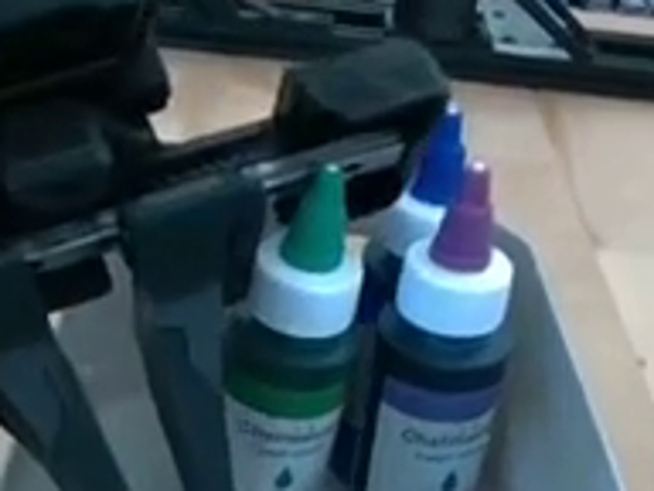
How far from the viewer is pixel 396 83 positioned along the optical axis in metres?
0.26

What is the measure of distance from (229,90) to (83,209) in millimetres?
423

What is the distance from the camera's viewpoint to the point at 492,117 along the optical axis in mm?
657

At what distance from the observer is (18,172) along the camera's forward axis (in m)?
0.22

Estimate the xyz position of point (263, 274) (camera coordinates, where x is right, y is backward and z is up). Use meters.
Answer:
(-0.016, -0.271, -0.008)

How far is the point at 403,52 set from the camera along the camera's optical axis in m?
0.26

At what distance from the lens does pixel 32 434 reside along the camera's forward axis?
21.7 cm

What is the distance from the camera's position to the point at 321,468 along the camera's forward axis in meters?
0.30

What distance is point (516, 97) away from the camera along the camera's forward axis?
68.9 cm

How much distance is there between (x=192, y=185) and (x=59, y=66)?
0.04 meters

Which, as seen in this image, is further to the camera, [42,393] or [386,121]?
[386,121]

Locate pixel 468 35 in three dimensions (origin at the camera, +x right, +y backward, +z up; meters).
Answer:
(0.085, -0.709, 0.128)

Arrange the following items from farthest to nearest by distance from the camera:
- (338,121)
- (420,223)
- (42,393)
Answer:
1. (420,223)
2. (338,121)
3. (42,393)

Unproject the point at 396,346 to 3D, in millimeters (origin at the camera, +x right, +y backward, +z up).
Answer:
(17, -280, -26)

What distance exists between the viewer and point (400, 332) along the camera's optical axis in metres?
0.28

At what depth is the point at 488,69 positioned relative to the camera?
704mm

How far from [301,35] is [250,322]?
17.59 inches

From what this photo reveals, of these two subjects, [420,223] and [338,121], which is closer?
[338,121]

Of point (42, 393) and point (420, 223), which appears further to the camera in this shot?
point (420, 223)

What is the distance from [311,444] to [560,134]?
39.5 cm

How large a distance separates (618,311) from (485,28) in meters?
0.29

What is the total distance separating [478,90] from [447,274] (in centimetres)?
43.7

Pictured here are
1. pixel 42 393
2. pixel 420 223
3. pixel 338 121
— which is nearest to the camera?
pixel 42 393
